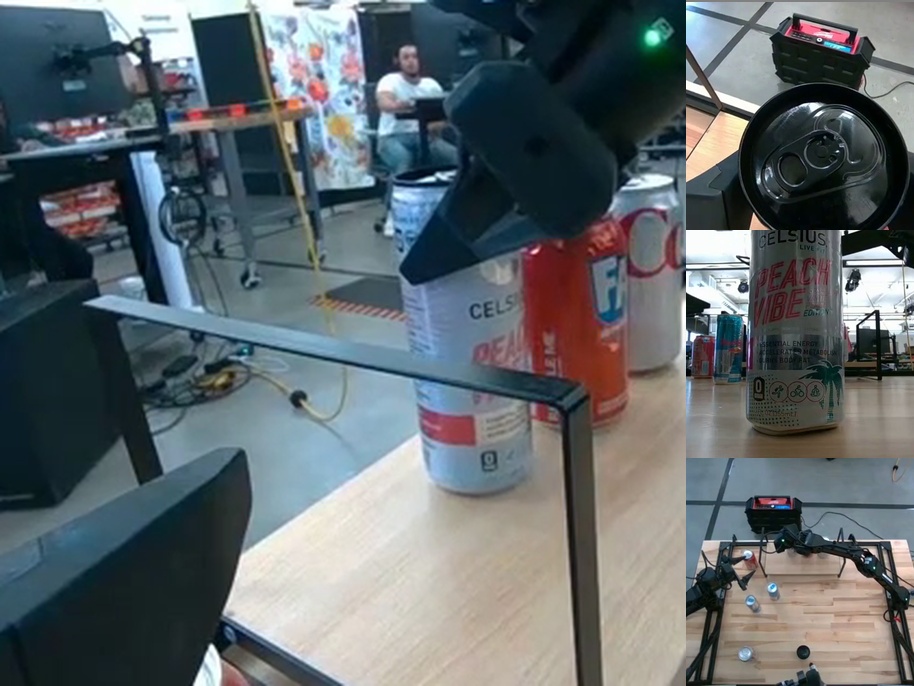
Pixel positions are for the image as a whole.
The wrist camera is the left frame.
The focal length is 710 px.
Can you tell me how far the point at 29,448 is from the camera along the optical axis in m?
2.29

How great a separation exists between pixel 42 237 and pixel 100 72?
70.5cm

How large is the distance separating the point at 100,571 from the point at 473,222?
0.23 meters

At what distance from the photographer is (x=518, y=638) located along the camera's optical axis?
0.25 meters

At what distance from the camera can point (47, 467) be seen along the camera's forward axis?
231.9 centimetres

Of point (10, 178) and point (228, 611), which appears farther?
point (10, 178)

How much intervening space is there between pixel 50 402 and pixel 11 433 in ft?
0.51

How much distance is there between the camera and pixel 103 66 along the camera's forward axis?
2885mm

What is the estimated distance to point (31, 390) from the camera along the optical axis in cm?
230.0

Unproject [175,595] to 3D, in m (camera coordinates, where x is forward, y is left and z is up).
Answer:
(0.086, 0.019, -0.030)

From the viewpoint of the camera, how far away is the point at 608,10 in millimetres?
253

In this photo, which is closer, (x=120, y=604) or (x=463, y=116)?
(x=120, y=604)

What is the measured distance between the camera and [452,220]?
0.942 feet

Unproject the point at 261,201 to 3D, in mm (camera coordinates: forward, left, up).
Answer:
(4816, 516, 941)

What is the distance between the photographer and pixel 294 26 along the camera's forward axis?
460.0 cm

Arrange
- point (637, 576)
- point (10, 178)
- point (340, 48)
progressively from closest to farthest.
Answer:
point (637, 576), point (10, 178), point (340, 48)

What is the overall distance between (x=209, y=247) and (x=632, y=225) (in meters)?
4.48
